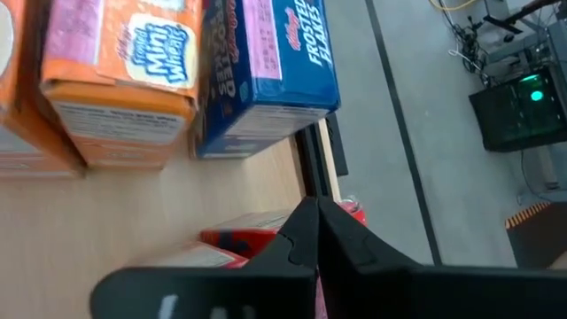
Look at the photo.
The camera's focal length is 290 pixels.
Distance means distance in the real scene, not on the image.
- distance point (510,92) to point (406,149): 0.95 meters.
- point (204,114) distance to camera: 0.16 meters.
- closer to viewer point (193,27) vs point (430,111): Point (193,27).
